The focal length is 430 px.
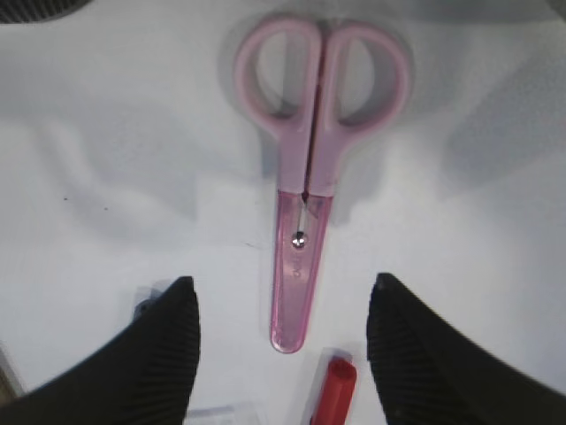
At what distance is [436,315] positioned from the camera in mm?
94

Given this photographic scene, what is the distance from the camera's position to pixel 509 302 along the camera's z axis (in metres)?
0.16

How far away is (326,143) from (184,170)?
5.0 centimetres

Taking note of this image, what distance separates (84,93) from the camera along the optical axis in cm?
14.3

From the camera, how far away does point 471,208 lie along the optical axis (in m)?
0.15

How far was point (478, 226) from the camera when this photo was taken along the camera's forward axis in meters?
0.15

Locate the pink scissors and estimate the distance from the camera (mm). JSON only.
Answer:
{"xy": [309, 177], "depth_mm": 143}

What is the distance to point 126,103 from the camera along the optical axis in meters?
0.14

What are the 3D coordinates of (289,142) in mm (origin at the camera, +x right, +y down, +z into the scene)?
(2, -17, 138)

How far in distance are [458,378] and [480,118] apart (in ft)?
0.29

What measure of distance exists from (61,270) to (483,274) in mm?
159

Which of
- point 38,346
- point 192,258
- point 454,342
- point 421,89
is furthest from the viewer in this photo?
point 38,346

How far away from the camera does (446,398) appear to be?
2.69 inches

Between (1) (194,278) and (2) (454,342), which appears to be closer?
(2) (454,342)

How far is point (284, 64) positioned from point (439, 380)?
9.7cm

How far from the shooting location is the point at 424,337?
0.08 metres

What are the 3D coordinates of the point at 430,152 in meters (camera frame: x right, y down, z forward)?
(0.047, -0.014, 0.141)
